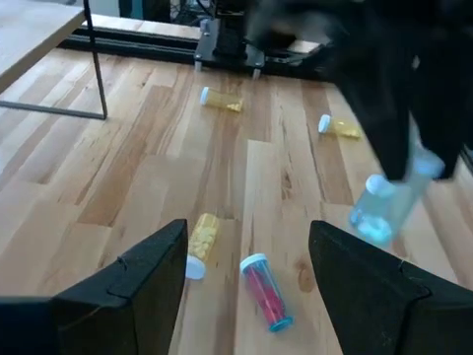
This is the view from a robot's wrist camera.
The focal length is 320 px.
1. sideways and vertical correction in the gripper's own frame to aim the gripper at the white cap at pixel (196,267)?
Left 1.4 inches, then down 4.5 inches
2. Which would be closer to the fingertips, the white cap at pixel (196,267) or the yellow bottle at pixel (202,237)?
The white cap
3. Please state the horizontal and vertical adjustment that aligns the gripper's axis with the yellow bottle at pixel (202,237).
Left 1.3 inches, then down 4.3 inches
